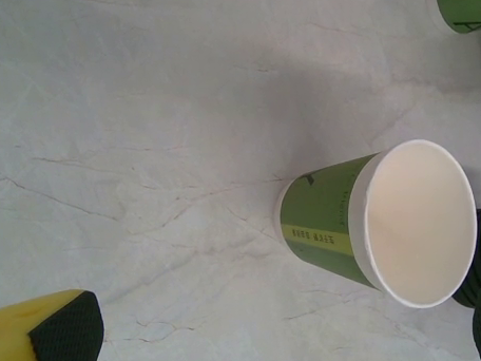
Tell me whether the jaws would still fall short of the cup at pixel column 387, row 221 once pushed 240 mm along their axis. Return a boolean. false
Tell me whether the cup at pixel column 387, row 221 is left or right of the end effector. right
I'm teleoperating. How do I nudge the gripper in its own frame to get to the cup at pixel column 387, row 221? right 73 mm / down 98 mm / forward 174 mm
